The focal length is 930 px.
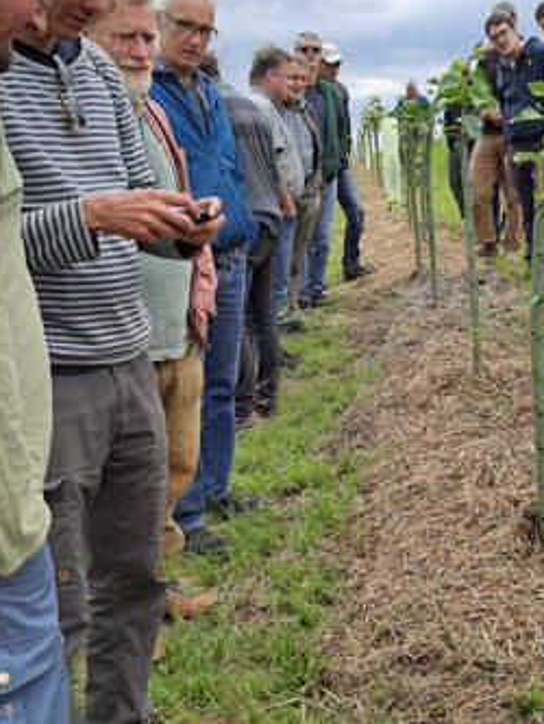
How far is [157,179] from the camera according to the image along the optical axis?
2.71m

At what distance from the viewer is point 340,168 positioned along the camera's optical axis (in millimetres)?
9011

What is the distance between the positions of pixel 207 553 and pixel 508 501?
1292 millimetres

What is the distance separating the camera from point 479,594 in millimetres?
2943

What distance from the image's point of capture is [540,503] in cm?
314

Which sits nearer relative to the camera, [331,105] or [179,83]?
[179,83]

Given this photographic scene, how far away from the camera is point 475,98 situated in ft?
17.1

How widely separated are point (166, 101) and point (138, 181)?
1.42m

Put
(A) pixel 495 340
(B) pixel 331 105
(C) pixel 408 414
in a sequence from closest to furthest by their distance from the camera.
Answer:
(C) pixel 408 414, (A) pixel 495 340, (B) pixel 331 105

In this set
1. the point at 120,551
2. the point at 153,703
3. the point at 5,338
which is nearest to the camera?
the point at 5,338

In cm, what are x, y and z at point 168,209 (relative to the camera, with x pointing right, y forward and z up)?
(-20, 182, 29)

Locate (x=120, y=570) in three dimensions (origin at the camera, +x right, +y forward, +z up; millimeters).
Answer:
(-373, 2366, -519)

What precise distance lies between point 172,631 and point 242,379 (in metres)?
2.39

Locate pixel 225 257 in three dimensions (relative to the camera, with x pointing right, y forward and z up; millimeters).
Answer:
(-207, 4226, 470)

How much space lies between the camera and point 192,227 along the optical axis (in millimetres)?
1884

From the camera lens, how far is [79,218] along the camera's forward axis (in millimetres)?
1843

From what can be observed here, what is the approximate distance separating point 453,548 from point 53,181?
2.03 m

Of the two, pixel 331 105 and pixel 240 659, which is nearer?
pixel 240 659

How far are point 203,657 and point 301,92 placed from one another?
471 centimetres

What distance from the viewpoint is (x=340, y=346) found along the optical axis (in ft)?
25.4

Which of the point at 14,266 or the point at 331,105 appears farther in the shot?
the point at 331,105

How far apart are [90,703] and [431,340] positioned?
4.43 metres

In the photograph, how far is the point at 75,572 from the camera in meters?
2.03
